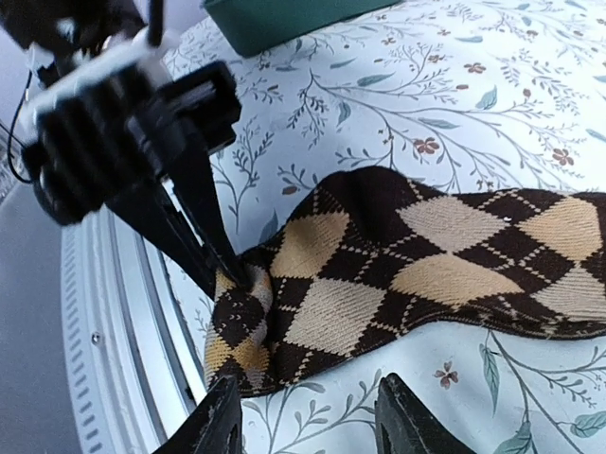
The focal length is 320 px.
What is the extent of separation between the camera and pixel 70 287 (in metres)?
0.244

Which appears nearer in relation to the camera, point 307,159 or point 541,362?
point 541,362

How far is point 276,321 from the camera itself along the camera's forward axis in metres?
0.148

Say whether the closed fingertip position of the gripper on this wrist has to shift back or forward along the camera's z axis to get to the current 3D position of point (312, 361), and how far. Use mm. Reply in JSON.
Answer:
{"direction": "forward", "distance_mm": 40}

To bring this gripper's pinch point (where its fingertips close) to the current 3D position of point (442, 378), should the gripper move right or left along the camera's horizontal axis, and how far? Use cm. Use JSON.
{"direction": "right", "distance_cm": 5.8}

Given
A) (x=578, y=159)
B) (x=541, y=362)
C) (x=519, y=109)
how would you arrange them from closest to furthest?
(x=541, y=362)
(x=578, y=159)
(x=519, y=109)

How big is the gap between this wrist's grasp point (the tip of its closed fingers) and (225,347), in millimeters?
46

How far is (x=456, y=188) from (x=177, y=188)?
5.56 inches

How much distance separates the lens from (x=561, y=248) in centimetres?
11.3

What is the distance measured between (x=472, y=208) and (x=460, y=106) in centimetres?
9.3

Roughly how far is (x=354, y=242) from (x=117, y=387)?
0.179m

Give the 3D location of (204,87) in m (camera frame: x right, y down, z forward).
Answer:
(-0.043, -0.060, 0.128)

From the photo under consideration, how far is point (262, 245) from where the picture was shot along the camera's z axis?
0.171 meters

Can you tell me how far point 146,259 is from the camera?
0.227 m

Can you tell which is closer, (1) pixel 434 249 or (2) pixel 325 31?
(1) pixel 434 249

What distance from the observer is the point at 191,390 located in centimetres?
15.6

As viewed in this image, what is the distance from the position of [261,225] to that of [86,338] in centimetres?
17.0

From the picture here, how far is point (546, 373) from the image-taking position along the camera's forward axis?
101mm

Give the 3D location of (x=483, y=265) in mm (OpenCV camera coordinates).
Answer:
(78, 18, 125)

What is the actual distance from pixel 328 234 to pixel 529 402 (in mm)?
122

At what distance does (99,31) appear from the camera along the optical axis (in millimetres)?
114

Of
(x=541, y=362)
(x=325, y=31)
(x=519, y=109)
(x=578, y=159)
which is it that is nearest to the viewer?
(x=541, y=362)

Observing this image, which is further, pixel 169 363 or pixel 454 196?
pixel 169 363

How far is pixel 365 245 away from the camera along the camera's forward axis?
149mm

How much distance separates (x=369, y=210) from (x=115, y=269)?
20.6cm

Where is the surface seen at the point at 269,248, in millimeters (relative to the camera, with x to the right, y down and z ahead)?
(-18, 12, 166)

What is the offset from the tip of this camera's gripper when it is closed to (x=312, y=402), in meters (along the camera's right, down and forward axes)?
(0.003, 0.030, 0.040)
